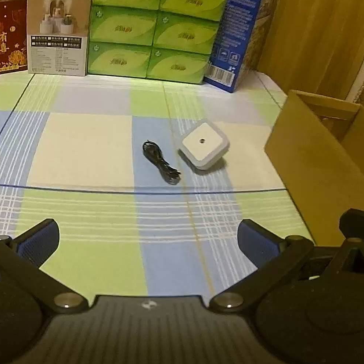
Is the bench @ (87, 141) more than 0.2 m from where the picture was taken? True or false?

True.

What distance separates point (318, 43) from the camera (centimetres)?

That's 73.8 cm.

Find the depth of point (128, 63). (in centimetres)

Roughly 53.2 cm from the viewpoint.

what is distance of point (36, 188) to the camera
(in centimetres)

The camera is 31.4 cm from point (36, 188).

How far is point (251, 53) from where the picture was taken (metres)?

Approximately 0.639 m.

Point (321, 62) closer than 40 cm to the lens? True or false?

False.

